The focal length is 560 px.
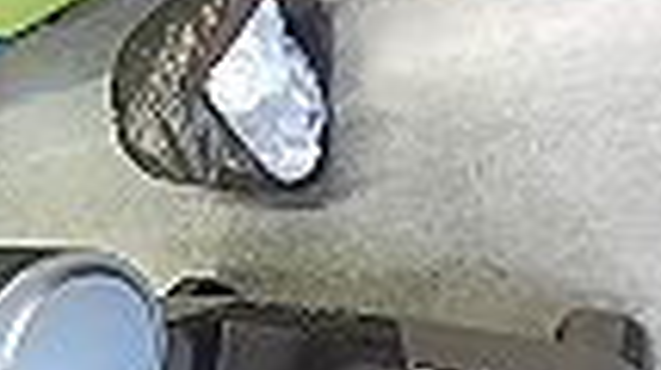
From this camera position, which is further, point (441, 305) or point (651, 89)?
point (441, 305)

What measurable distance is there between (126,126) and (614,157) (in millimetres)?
640

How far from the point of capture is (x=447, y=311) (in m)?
0.74

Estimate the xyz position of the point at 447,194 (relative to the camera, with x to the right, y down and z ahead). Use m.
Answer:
(0.152, 0.012, 0.741)

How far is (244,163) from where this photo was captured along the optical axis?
74.7 cm

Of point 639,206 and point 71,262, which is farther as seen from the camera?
point 639,206

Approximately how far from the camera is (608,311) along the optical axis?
25.35 inches

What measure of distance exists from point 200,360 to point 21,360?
1.141 ft

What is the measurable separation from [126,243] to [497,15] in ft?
2.65

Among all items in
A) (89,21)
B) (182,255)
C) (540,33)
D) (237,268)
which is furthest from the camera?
(89,21)

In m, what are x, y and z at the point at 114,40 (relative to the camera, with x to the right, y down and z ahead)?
(-0.443, -0.299, 1.122)

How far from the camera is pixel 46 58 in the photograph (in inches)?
49.84

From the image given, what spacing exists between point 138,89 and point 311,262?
360 mm

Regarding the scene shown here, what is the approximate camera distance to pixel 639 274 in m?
0.63

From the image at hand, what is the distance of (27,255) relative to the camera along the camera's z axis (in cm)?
33.3

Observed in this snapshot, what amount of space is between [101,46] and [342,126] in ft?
2.06

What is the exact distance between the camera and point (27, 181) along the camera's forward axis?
1.32 meters

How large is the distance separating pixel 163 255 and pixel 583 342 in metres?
0.75

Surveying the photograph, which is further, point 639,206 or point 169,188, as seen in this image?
point 169,188

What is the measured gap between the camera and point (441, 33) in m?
0.74

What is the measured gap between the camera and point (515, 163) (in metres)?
0.70

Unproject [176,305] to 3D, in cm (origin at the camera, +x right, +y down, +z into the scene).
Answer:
(-20.7, 16.2, 73.1)

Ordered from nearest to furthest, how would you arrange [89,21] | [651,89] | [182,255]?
[651,89], [182,255], [89,21]
